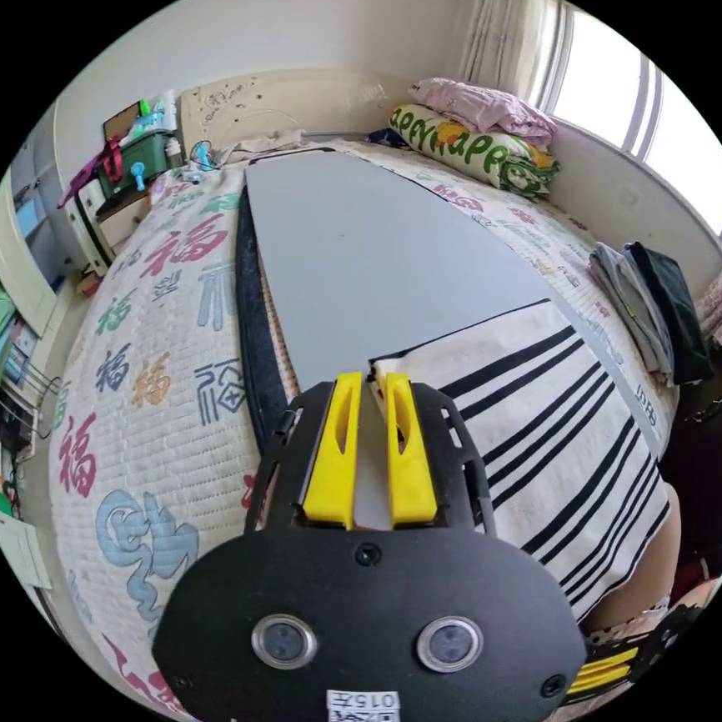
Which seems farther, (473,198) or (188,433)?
(473,198)

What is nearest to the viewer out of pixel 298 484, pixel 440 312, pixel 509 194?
pixel 298 484

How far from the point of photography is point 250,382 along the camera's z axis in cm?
22.5

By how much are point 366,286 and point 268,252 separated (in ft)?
0.590

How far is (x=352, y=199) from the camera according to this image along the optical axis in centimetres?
47.7

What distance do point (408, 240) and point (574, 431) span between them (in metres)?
0.378

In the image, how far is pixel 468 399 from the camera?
21.0 centimetres

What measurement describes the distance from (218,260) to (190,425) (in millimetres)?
298

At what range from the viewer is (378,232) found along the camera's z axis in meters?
0.384

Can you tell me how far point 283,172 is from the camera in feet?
2.118

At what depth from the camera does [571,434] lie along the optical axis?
18.6cm

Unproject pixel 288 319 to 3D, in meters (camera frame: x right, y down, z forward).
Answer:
(-0.084, -0.048, 0.263)

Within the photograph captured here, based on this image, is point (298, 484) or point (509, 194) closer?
point (298, 484)

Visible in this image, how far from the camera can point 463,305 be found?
28.7 centimetres

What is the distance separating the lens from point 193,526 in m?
0.152

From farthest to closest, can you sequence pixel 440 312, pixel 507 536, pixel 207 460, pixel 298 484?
pixel 440 312, pixel 207 460, pixel 507 536, pixel 298 484

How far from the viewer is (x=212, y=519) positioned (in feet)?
0.522

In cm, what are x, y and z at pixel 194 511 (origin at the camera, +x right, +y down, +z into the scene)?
(-16.0, 13.9, 16.0)

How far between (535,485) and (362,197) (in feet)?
2.061

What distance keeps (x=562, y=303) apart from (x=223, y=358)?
535 millimetres

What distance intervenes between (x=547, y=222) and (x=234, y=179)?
128.0cm

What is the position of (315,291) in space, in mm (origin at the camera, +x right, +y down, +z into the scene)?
(-59, -89, 290)

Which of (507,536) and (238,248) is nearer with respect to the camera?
(507,536)
